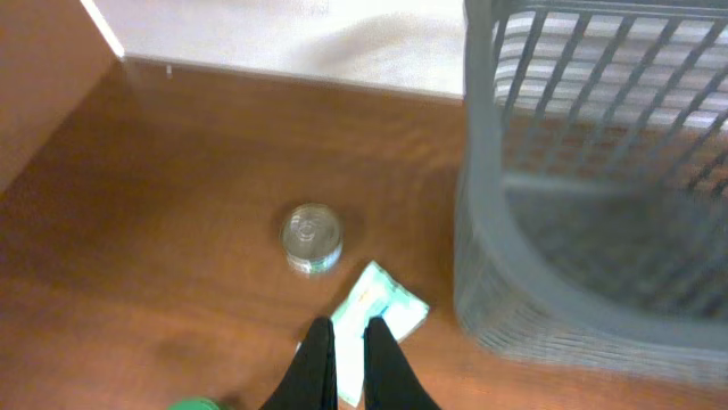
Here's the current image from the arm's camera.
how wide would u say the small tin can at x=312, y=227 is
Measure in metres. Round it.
0.07 metres.
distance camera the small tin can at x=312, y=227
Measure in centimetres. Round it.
45 centimetres.
